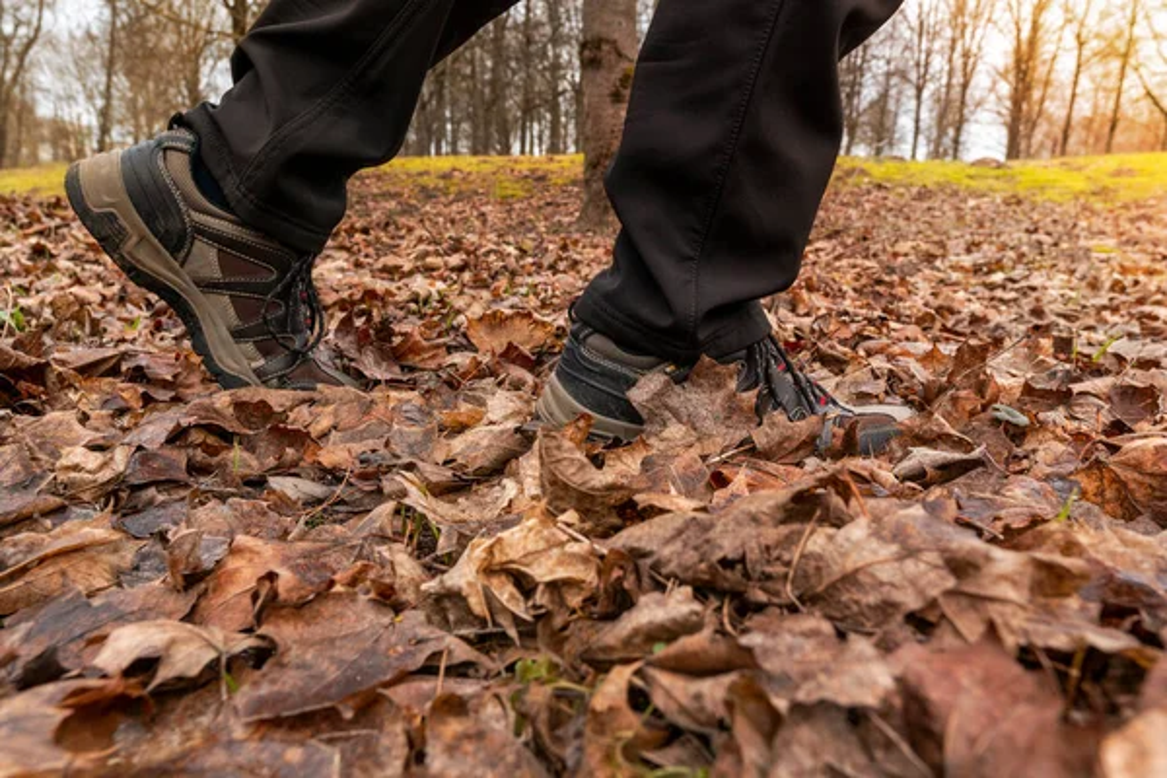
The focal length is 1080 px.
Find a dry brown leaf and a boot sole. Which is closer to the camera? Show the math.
Dry brown leaf: pixel (341, 654), depth ≈ 52.1 cm
Boot sole: pixel (152, 265), depth ≈ 86.1 cm
Comparison: 52.1 < 86.1
Closer to the camera: dry brown leaf
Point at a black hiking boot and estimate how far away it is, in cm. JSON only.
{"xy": [759, 370], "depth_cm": 78.3}
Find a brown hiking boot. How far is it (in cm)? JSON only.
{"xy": [205, 265], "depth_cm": 86.8}
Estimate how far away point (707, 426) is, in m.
0.75
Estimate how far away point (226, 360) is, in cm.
89.7
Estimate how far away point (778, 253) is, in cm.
75.6
